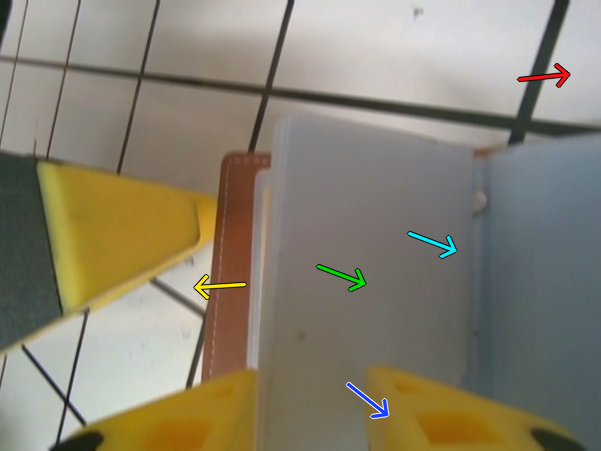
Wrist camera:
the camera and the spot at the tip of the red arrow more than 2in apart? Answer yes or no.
yes
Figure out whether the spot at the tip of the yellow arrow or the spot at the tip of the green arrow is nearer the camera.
Should be the spot at the tip of the green arrow.
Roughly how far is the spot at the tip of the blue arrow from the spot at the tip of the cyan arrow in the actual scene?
I'd say 2.0in.
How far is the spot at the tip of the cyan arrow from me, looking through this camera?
Around 4.1in.
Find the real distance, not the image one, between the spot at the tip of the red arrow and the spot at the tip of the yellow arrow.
approx 6.3in
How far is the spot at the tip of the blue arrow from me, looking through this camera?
Around 2.8in.
